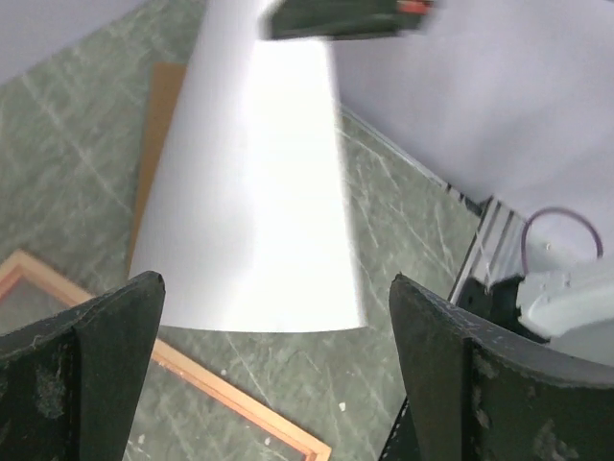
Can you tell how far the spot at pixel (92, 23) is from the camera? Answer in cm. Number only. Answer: 63.2
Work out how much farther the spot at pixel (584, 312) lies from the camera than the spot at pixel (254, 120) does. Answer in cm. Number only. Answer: 19.3
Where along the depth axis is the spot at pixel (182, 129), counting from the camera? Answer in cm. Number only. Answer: 27.8
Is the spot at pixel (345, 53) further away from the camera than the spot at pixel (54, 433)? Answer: Yes.
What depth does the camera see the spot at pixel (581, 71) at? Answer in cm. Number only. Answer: 57.3
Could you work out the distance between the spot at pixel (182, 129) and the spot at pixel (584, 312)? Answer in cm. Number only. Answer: 44.7
